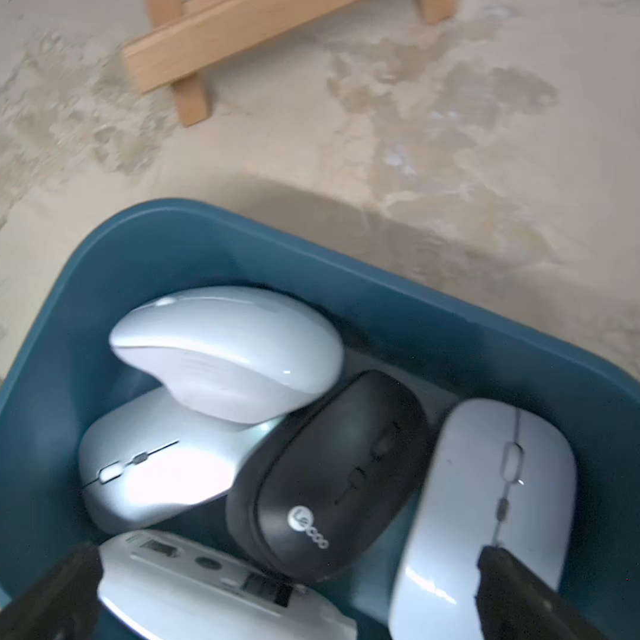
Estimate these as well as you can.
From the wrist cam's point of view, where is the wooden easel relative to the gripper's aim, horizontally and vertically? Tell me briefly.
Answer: Go 0.042 metres left and 0.133 metres up.
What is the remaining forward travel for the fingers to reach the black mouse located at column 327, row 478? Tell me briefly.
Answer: It's 0.061 metres.
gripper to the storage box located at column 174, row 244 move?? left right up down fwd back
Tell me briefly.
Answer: Roughly 0.056 metres left, 0.044 metres up and 0.126 metres forward.
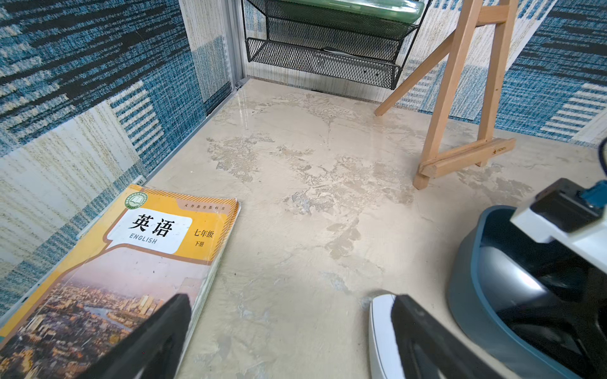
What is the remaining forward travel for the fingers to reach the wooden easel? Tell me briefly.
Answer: It's 0.225 metres.
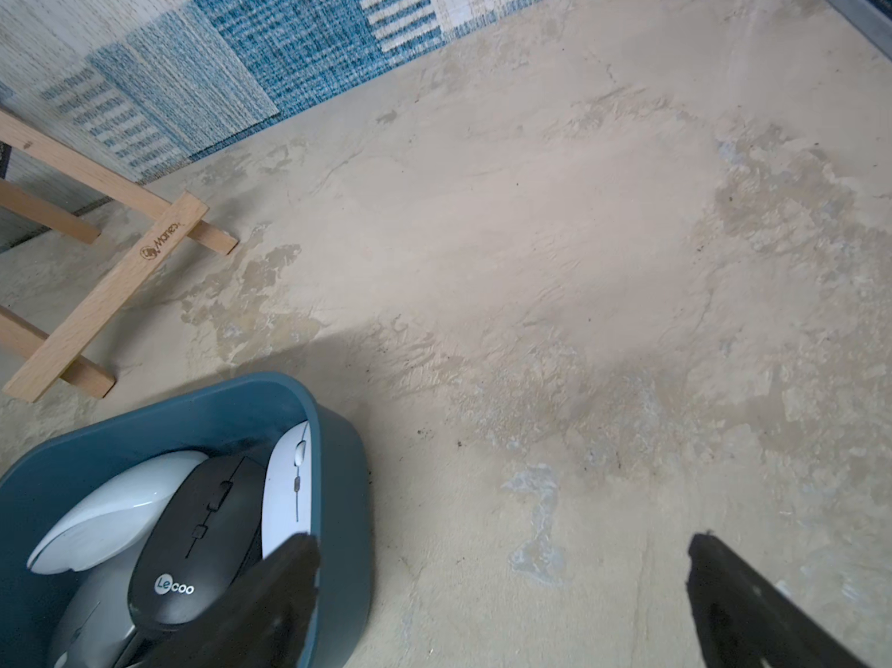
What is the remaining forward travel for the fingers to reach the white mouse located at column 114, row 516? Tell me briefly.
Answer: It's 0.101 metres.
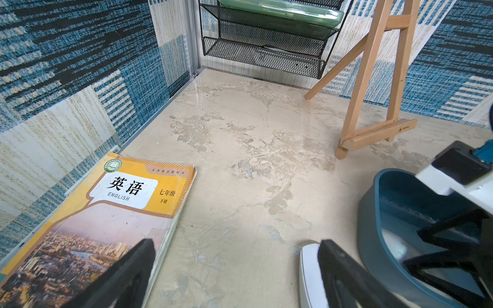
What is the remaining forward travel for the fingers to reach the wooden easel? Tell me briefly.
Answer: It's 0.226 metres.
